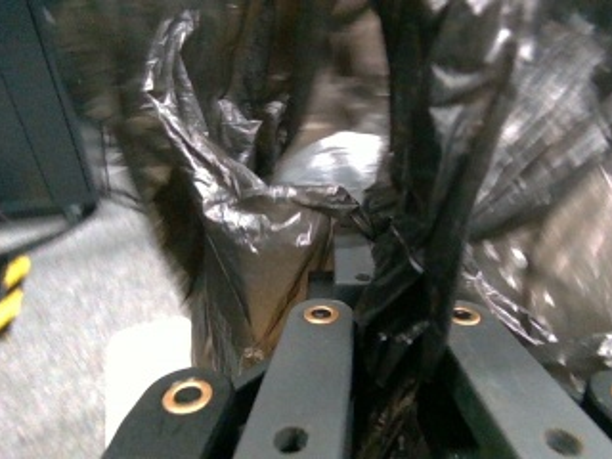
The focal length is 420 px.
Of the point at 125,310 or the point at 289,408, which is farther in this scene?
the point at 125,310

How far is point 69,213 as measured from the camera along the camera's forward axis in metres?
1.614

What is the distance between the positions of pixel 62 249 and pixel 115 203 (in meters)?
0.294

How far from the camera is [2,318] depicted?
1266 mm

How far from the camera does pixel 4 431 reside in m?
1.030

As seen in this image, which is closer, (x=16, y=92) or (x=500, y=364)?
(x=500, y=364)

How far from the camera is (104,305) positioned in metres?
1.337

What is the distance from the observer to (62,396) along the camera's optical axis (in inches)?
43.39

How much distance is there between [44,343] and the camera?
4.002 ft

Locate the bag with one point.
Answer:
(406,238)

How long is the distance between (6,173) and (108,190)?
1.343 ft

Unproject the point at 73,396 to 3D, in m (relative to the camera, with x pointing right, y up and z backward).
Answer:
(-0.597, -0.432, -1.104)

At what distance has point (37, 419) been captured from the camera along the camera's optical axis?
1054 mm

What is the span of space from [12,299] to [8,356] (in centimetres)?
21.3

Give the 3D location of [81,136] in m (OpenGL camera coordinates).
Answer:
(-0.762, 0.316, -1.458)

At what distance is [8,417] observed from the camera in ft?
3.458

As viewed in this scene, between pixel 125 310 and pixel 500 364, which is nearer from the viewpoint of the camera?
pixel 500 364

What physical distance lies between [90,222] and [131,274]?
0.341 m
